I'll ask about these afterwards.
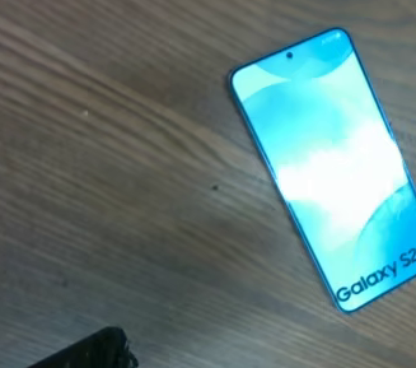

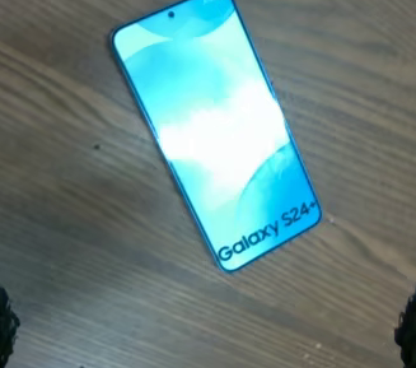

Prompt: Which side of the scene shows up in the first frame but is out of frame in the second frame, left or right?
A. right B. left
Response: B.

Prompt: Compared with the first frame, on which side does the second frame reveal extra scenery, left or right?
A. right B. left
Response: A.

